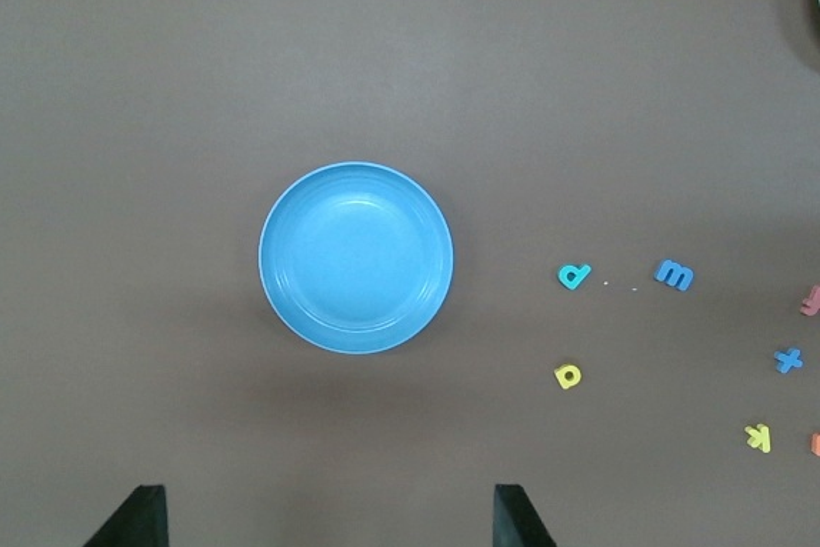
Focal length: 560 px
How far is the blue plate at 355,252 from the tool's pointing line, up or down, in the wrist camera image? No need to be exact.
6 centimetres up
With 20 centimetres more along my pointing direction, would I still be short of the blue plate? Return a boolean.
true
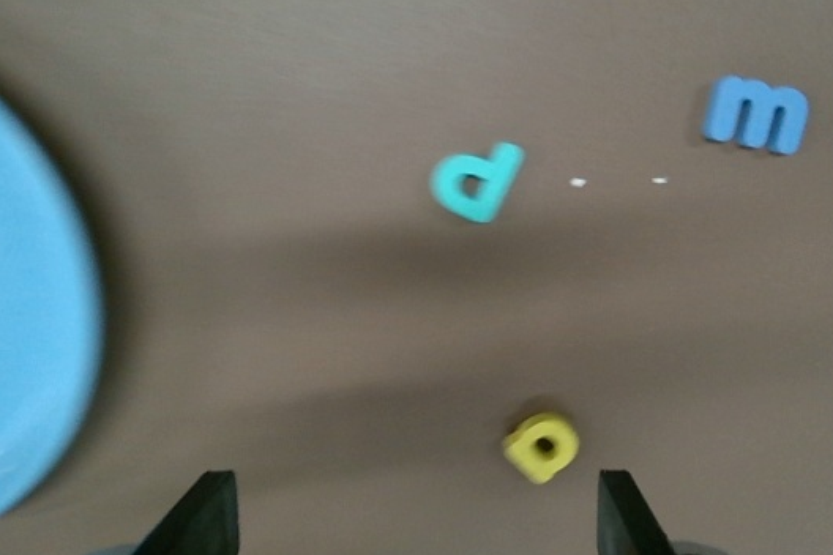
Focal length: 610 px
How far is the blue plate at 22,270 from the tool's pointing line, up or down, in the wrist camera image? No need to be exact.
5 centimetres up
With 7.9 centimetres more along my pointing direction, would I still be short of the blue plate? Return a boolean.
false
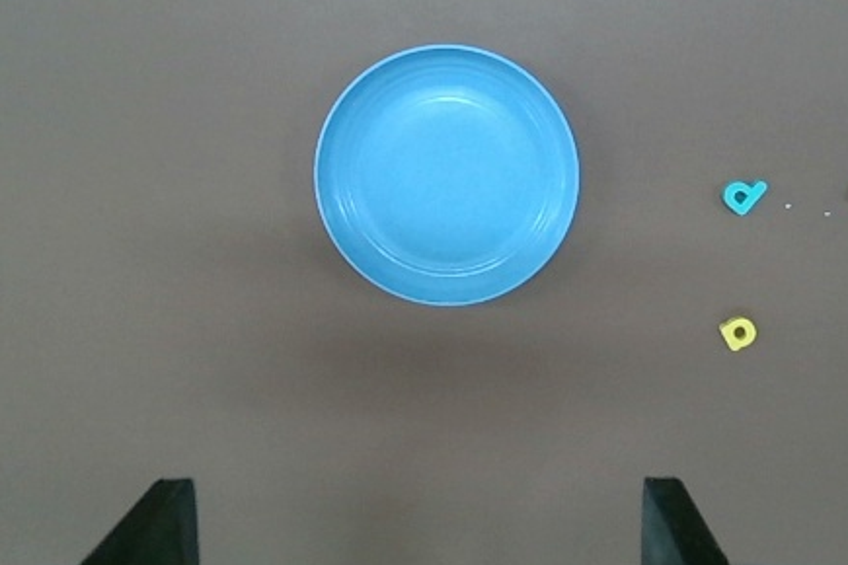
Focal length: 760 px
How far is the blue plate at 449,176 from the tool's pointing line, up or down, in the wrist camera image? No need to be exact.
5 centimetres up
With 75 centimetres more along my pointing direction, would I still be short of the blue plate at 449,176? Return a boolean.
false
